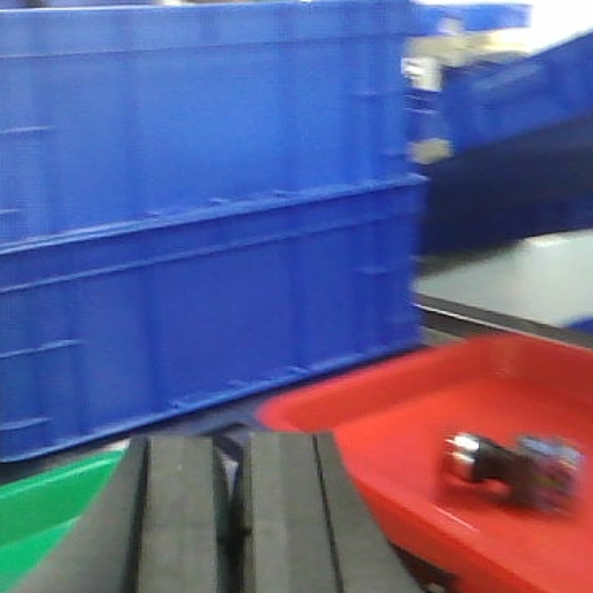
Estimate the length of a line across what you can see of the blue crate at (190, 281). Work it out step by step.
Real size ≈ 16.2 cm
Edges: (179, 216), (213, 403)
Apparent size = √((213 - 179)² + (403 - 216)²) = 190 px
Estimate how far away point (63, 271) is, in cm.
58.5
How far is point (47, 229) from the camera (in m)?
0.576
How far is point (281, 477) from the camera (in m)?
0.100
